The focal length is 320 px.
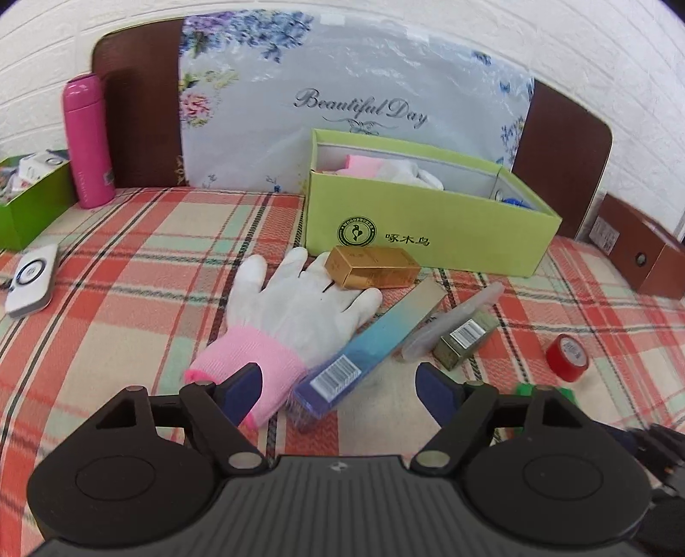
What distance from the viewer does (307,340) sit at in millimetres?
215

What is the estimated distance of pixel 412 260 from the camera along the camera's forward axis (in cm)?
29.3

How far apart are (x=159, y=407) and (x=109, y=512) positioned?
4.9 centimetres

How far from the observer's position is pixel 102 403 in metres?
0.162

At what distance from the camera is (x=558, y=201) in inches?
17.45

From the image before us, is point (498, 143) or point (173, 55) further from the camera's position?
point (498, 143)

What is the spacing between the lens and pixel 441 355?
0.233 m

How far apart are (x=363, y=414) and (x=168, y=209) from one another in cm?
32.8

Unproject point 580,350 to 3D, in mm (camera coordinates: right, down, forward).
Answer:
(239, 60, 243)

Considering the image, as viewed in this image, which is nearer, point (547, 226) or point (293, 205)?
point (547, 226)

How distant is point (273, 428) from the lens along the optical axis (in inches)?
7.14

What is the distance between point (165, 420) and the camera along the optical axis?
83 millimetres

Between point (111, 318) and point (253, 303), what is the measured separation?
12.6 centimetres

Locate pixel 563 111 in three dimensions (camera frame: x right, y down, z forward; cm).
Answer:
(35.0, -27.7, 34.1)

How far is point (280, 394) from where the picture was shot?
0.622ft

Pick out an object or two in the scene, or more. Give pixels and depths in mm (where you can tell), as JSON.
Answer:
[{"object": "white glove", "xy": [287, 317], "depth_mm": 226}, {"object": "red tape roll", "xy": [567, 358], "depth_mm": 231}, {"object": "long blue-purple box", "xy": [368, 343], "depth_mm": 193}, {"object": "clear plastic case", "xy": [454, 319]}, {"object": "gold box", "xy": [373, 268], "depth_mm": 260}, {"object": "plaid bedcover", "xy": [129, 274], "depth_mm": 253}]

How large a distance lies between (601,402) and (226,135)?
0.538 m

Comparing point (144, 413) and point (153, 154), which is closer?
point (144, 413)
